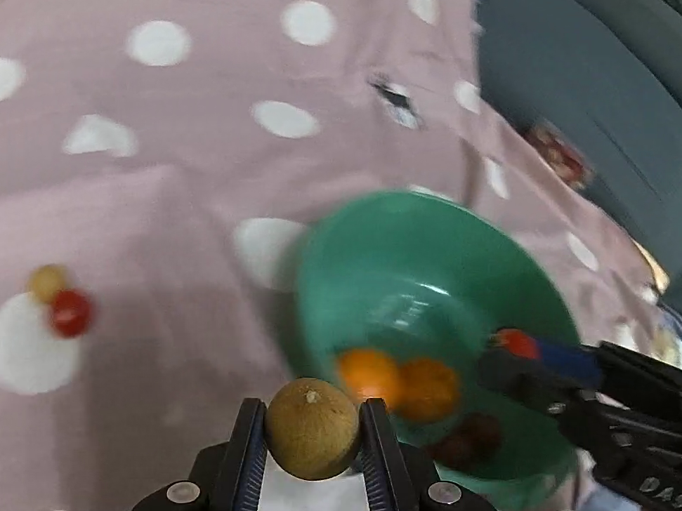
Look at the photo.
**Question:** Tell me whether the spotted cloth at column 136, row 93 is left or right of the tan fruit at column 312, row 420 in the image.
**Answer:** left

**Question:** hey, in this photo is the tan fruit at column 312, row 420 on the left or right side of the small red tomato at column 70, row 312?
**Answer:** right

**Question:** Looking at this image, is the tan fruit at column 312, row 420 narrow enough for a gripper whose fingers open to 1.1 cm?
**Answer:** No.

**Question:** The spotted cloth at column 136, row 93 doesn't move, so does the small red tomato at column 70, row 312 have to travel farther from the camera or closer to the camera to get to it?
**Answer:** farther

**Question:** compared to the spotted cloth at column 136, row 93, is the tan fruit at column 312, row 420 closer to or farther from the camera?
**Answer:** closer

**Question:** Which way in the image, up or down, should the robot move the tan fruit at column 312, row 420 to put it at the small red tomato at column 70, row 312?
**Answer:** up

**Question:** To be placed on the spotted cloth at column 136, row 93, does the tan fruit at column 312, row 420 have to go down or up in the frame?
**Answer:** up

